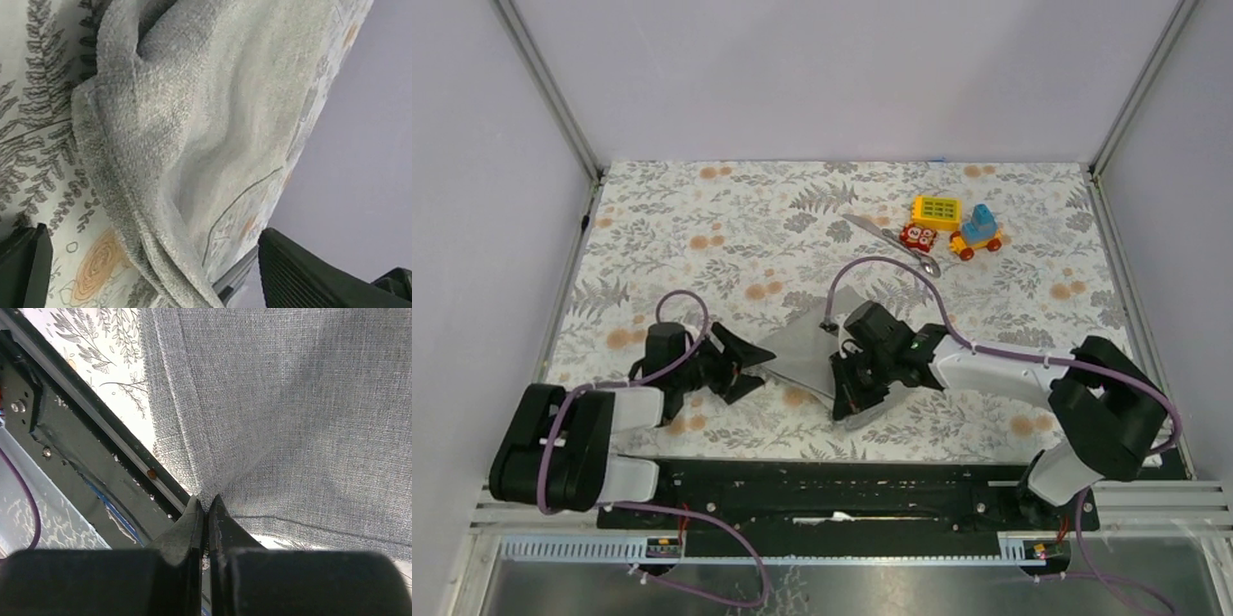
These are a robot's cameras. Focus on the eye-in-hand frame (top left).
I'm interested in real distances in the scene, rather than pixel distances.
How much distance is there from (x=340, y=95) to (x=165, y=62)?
760 millimetres

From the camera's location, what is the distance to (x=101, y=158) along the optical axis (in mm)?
132

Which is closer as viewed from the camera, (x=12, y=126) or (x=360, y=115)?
(x=12, y=126)

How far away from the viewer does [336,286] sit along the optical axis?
0.316 ft

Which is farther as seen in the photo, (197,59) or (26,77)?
(197,59)

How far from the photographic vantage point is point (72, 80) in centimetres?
13.0

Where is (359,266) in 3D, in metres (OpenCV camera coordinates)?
(0.264, 0.195, 0.858)

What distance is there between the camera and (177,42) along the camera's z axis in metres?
0.137

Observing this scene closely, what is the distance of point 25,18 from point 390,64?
80.9cm

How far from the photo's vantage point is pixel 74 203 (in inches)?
6.39

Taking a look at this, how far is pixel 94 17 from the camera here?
0.127 metres

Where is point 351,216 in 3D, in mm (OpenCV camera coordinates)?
(249, 109, 857)

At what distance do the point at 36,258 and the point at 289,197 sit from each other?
2.582ft

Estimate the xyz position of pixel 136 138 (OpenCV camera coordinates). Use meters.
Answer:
(-0.019, -0.004, 0.131)

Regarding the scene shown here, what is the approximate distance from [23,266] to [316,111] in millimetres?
663

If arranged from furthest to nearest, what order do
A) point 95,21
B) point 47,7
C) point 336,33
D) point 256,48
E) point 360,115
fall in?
point 360,115 > point 336,33 > point 256,48 > point 95,21 > point 47,7

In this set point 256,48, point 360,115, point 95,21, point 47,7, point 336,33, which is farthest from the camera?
point 360,115

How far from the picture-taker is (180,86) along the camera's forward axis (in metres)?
0.140

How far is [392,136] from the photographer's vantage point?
833mm

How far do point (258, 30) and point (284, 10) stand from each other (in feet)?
0.117

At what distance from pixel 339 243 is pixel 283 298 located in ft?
2.582

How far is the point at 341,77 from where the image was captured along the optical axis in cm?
84.9
